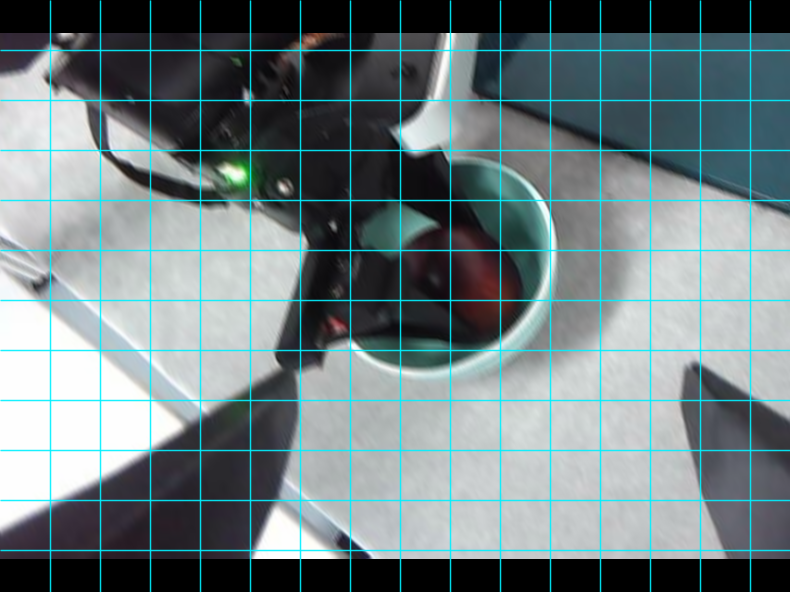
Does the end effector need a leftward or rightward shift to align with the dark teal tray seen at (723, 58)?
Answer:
right
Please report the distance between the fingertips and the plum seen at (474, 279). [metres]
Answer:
0.205
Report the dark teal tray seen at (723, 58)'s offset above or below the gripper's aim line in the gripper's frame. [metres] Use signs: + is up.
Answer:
0.014
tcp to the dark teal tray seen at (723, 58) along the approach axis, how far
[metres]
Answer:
0.315
